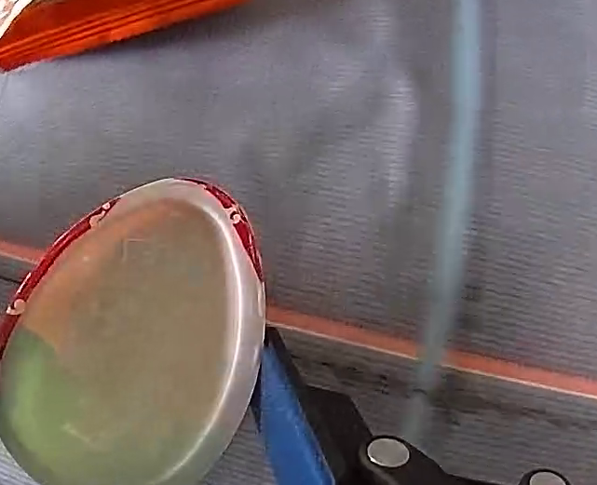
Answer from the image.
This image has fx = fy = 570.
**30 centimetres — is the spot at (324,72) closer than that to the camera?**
yes

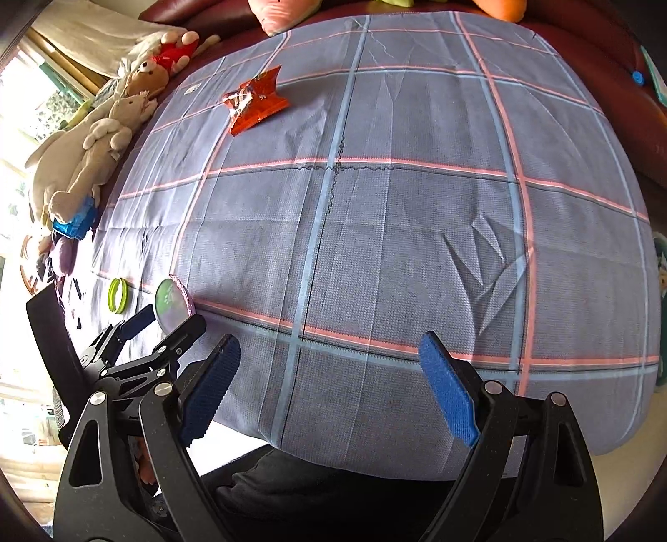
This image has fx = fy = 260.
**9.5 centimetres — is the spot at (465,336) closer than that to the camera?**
no

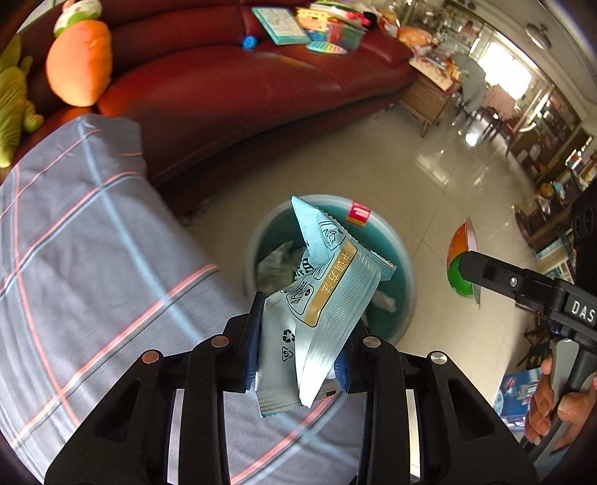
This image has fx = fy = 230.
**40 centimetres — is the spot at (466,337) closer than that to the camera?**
no

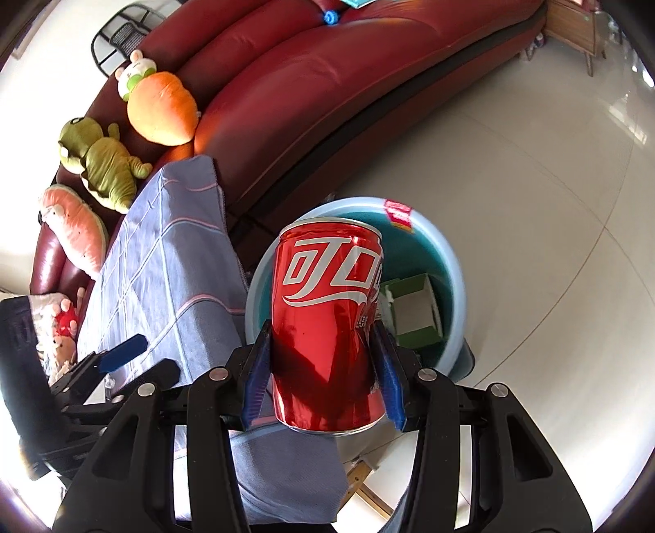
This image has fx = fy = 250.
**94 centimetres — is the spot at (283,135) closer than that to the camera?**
yes

